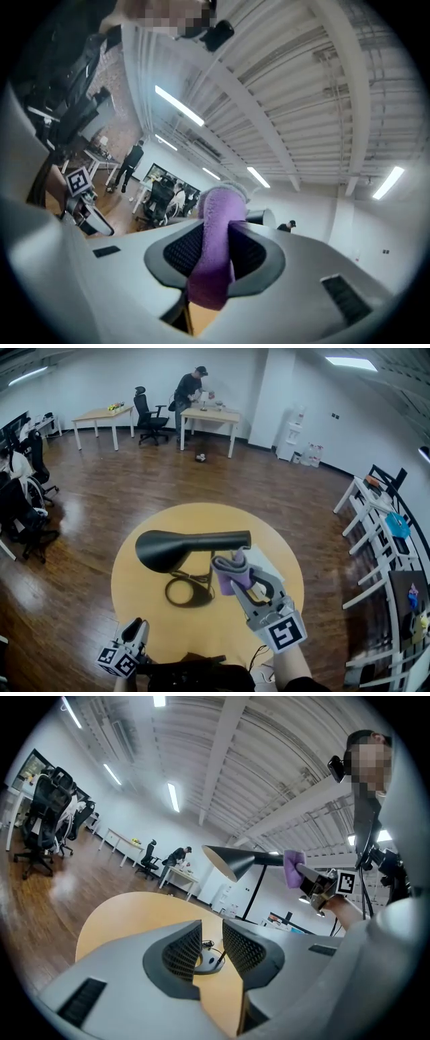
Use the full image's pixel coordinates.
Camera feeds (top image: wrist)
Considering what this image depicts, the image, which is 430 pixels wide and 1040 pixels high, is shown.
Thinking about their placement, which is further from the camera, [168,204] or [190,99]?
[190,99]

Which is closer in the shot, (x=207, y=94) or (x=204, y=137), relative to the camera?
(x=207, y=94)

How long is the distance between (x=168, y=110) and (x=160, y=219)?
328.8cm

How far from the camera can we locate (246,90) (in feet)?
4.671

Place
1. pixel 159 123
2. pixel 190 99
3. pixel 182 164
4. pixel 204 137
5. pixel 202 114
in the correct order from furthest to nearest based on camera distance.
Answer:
1. pixel 182 164
2. pixel 159 123
3. pixel 204 137
4. pixel 202 114
5. pixel 190 99

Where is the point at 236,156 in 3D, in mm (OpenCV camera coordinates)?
(781, -440, 3550)

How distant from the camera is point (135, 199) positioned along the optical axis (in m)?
2.645

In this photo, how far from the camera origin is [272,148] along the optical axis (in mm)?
1940

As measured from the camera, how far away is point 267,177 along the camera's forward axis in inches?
152.49

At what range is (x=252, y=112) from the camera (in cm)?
157.9

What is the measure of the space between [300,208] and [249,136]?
280.8 centimetres

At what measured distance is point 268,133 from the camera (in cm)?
180.1

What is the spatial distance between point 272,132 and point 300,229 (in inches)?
115.84

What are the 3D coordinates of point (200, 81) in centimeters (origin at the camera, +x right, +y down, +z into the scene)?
(-29.7, -172.2, 157.9)

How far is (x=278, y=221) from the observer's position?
9.389 feet

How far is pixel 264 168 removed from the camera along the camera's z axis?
348.8 cm

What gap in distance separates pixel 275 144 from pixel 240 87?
4.352ft
